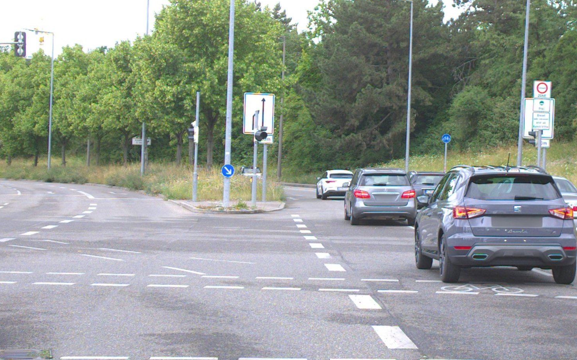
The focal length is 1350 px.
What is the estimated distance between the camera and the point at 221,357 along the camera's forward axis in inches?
410

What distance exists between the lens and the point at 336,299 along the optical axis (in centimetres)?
1519

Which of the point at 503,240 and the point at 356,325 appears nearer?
the point at 356,325

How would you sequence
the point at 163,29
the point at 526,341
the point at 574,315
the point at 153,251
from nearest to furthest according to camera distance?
the point at 526,341 → the point at 574,315 → the point at 153,251 → the point at 163,29

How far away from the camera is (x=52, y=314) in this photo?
1311 cm

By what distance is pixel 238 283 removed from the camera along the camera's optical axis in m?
16.9

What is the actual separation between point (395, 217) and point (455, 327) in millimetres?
22687

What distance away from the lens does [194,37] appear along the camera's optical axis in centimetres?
6292

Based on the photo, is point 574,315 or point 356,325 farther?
point 574,315

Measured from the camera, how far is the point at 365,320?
12.9m

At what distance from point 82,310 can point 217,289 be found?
290cm

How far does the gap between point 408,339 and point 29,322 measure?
11.2 ft

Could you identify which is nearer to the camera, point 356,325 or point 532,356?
point 532,356

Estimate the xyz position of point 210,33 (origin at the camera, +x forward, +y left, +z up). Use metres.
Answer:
(62.12, 3.60, 6.72)

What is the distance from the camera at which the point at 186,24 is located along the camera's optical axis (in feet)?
207

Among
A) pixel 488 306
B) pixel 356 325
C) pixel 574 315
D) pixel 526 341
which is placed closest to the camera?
pixel 526 341

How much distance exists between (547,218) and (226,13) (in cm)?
4670

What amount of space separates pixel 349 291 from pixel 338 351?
517 centimetres

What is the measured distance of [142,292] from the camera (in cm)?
1546

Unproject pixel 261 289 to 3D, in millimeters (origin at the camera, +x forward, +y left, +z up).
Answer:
(16218, 328, -1316)

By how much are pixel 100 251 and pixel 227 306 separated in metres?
9.45

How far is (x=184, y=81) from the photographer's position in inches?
2407

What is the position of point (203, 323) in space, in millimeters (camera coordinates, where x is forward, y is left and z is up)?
(12591, 796, -1332)
